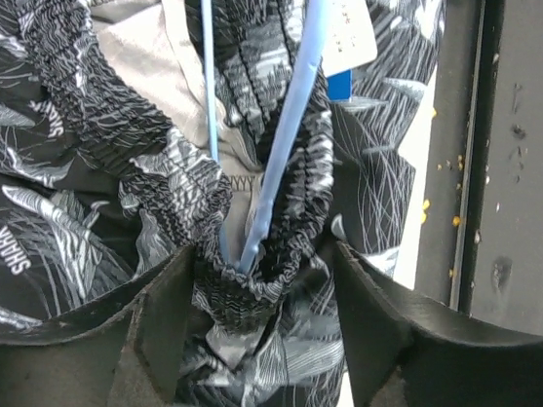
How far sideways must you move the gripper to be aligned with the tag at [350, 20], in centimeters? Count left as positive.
-4

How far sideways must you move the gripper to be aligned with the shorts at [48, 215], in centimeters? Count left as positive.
9

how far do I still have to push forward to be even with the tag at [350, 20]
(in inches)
3

